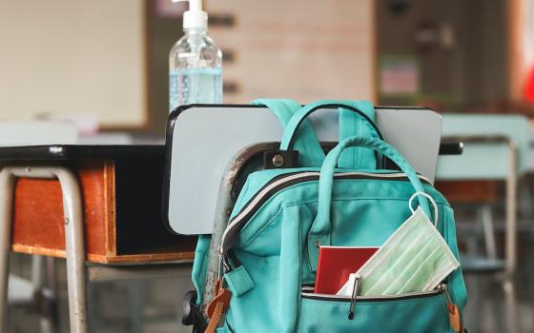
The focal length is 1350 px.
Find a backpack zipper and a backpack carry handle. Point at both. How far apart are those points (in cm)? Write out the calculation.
Backpack zipper: pixel (294, 181), depth ≈ 176.5 cm
Backpack carry handle: pixel (327, 185), depth ≈ 176.5 cm
Offset across the image ≈ 4.4 cm
Depth offset = 176.5 - 176.5 = 0.0 cm
Total distance = √(offset across the image² + depth offset²) = √(4.4² + 0.0²) = 4.4 cm
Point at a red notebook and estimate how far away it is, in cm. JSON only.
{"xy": [338, 266], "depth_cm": 177.4}
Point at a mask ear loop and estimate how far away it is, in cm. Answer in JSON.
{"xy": [431, 202], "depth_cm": 185.8}
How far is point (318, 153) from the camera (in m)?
1.886
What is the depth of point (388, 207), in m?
1.832
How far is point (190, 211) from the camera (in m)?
1.876
